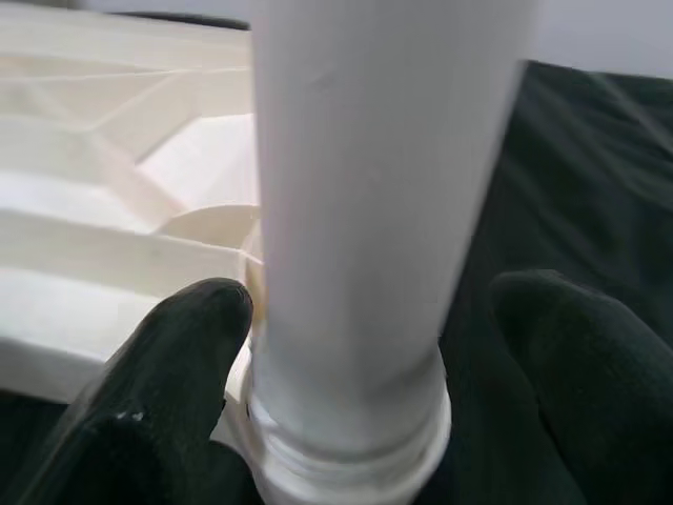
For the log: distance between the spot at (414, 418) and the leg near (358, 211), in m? 0.053
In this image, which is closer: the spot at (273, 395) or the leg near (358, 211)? leg near (358, 211)
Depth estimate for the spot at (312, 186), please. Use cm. 6.5
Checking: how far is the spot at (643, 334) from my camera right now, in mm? 66
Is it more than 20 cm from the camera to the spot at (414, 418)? no
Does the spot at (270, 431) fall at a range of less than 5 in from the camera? yes
